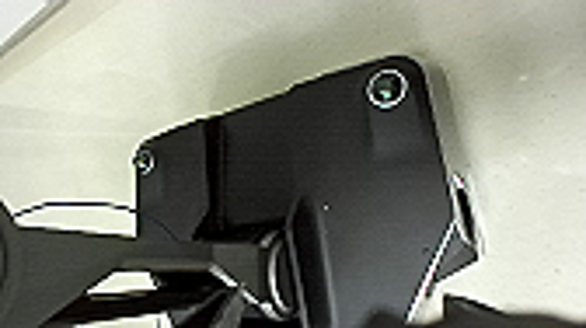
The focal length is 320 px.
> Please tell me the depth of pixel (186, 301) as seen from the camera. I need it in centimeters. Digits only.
37.7
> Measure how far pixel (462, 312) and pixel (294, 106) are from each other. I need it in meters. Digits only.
0.442
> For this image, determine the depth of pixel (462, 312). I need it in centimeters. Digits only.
10.2
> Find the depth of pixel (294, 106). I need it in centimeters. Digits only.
51.7
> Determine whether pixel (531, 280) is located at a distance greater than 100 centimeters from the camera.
nope
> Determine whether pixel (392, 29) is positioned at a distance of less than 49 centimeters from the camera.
nope
